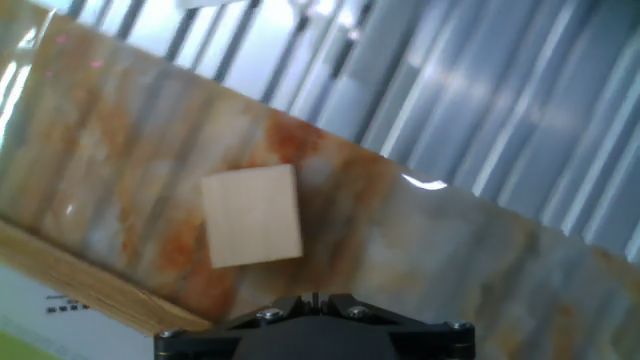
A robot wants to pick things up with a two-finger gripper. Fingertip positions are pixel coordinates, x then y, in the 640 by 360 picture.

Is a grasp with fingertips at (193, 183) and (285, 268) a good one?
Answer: Yes

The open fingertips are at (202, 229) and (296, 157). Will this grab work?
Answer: Yes

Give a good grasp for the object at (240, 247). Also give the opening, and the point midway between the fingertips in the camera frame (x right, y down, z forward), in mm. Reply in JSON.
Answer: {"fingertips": [[199, 218], [314, 203]], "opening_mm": 82, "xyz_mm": [-47, 25, 322]}

